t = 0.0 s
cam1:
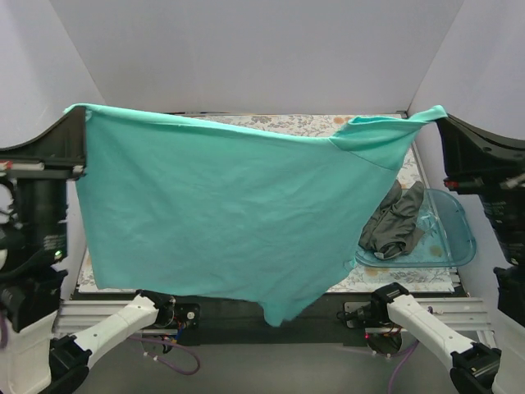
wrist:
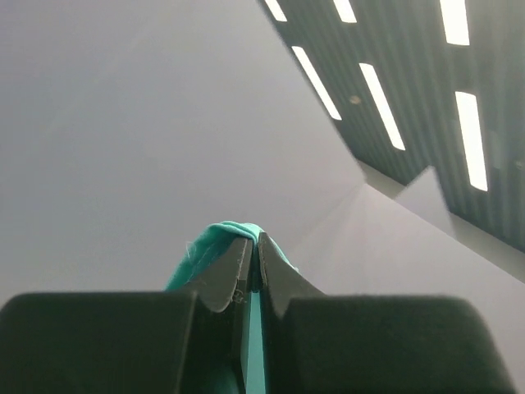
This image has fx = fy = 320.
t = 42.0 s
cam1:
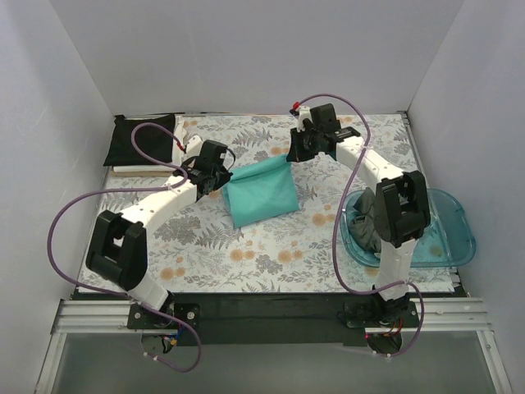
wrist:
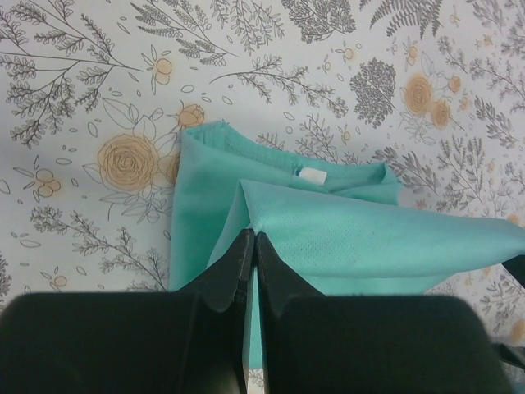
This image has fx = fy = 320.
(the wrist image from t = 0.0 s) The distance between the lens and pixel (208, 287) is 0.08 m.
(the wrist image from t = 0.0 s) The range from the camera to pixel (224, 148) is 0.73 m.
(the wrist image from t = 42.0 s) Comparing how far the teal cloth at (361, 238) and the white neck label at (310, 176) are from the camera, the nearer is the teal cloth.
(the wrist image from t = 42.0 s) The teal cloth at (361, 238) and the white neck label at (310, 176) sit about 0.12 m from each other.
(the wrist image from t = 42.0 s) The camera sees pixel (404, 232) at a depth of 0.18 m.
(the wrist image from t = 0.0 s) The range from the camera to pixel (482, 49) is 2.20 m.
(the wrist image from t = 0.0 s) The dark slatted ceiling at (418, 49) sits 2.55 m from the camera.
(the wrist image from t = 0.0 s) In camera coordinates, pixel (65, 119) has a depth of 0.55 m.
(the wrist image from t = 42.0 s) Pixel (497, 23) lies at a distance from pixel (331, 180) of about 0.29 m.
